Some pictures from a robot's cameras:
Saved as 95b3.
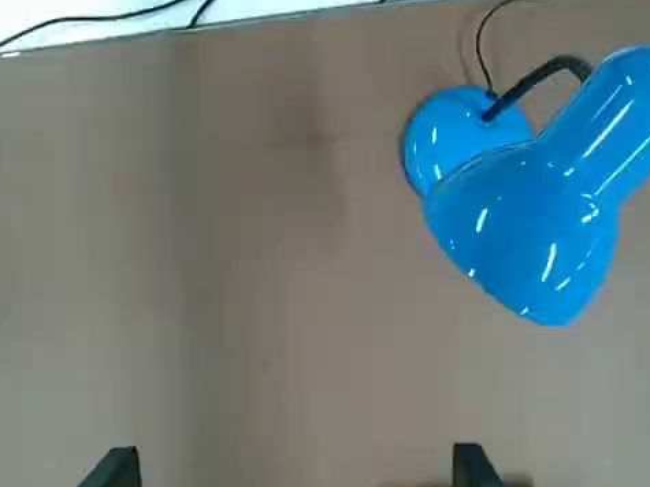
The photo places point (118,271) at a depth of 58.9cm.
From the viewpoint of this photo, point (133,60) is 59.7cm away.
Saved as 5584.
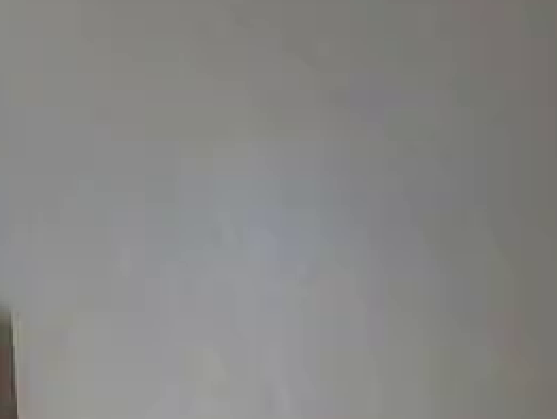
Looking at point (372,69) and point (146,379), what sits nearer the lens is point (372,69).
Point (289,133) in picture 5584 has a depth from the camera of 22.0cm.
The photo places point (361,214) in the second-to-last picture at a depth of 58.1cm.
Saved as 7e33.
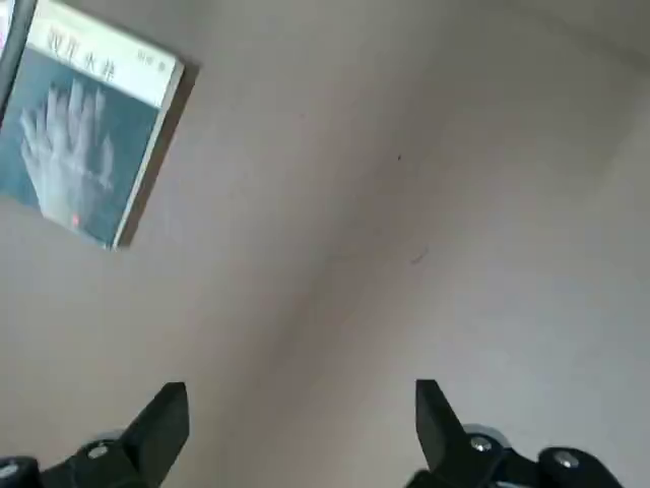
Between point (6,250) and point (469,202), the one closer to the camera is point (469,202).
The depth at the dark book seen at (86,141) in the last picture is 41.5cm.
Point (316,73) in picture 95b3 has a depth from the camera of 58.8cm.
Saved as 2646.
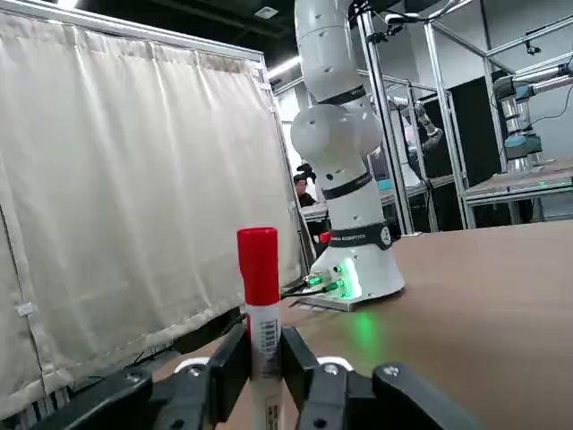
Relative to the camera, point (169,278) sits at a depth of 126.0cm.
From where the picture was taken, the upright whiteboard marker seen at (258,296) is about 13.6cm away.
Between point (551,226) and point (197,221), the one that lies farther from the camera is point (197,221).
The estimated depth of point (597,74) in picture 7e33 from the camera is 34.2cm.
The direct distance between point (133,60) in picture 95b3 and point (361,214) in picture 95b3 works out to 30.7cm.
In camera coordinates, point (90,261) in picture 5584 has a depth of 26.9cm.
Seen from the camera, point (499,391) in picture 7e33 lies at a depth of 39.3cm.
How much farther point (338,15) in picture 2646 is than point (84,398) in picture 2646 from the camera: 54.5cm.
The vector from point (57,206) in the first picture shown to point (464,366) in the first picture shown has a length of 48.5cm.
